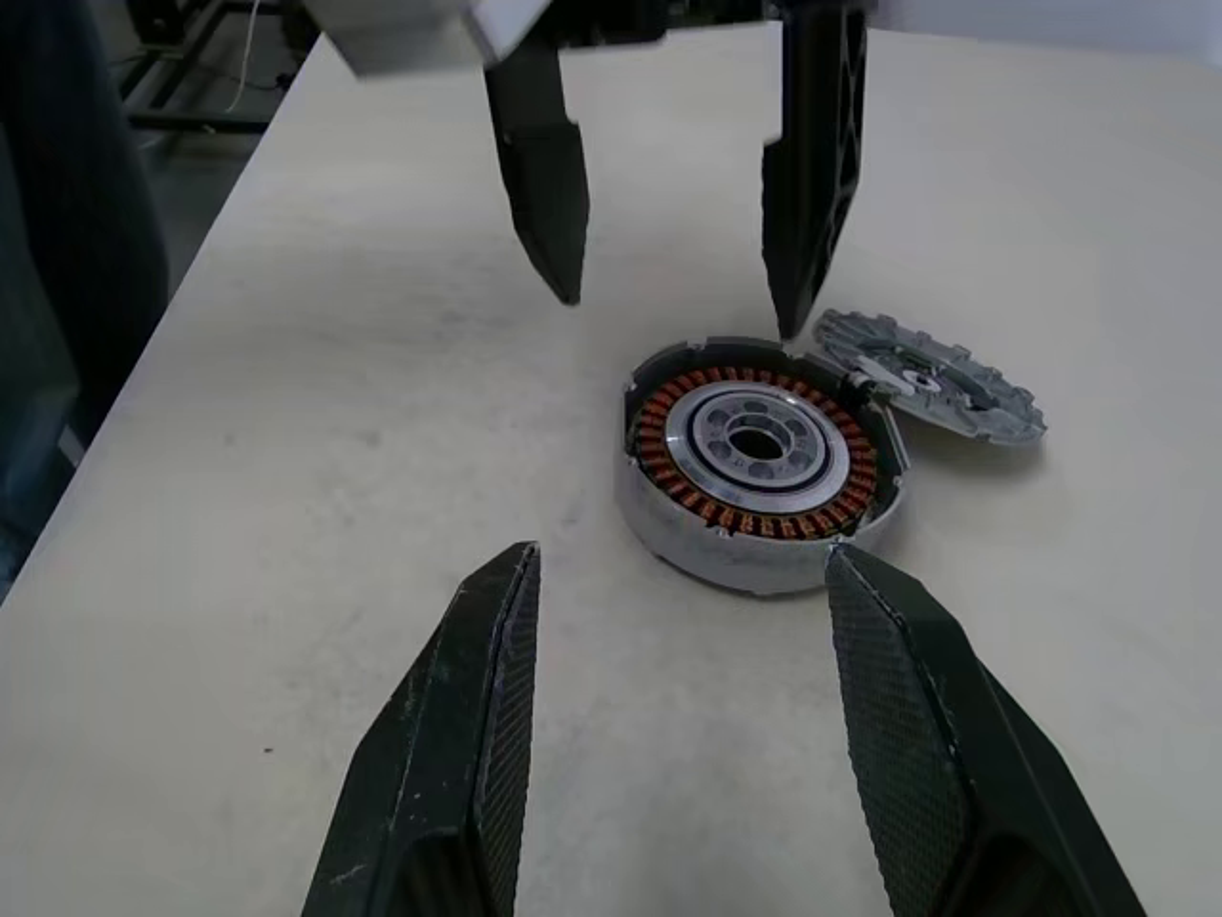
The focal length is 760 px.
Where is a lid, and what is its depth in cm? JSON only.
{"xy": [936, 375], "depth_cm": 26.4}
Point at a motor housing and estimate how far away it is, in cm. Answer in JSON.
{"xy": [766, 469], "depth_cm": 21.9}
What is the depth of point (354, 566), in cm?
20.9
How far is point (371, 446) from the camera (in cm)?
24.3
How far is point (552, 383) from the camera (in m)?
0.27
